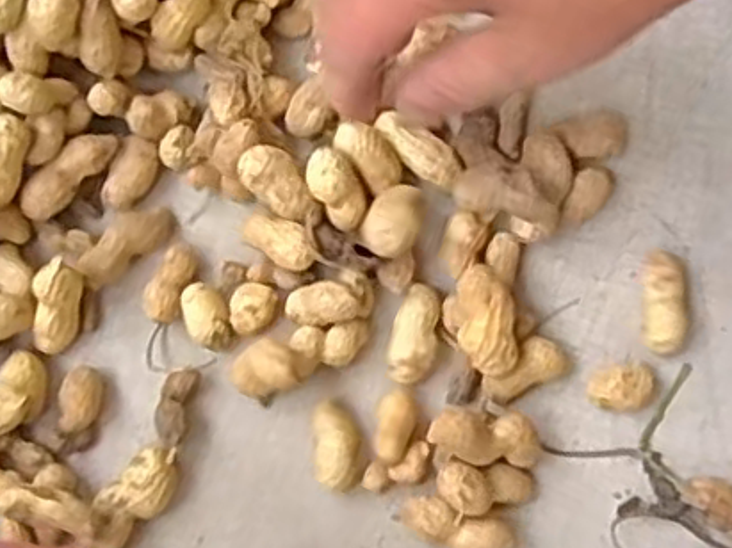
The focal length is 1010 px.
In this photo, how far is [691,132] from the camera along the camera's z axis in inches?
14.72

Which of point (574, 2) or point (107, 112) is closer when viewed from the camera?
point (574, 2)

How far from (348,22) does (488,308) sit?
11.0 cm

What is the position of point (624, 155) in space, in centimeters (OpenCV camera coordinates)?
(9.5, -4.3, 37.0)

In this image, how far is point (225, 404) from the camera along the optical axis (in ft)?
1.15

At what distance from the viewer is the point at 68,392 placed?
0.34 metres

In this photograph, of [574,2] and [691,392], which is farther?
[691,392]

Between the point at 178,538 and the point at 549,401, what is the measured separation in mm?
134

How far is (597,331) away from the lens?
0.36 m

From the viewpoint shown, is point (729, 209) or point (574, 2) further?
point (729, 209)

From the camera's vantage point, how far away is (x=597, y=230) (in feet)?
1.20

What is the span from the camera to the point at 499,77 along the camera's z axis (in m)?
0.27

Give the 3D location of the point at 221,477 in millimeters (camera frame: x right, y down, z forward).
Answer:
(-49, 69, 346)

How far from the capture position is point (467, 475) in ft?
1.06

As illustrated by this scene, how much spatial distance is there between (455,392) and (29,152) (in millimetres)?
165

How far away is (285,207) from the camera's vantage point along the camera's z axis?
34.1 centimetres

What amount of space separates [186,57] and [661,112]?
0.18 meters

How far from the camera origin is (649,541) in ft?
1.11

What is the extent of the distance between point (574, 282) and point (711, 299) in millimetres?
49

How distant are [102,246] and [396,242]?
102 mm

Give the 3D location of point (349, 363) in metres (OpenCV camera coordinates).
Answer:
(-0.005, 0.031, 0.349)
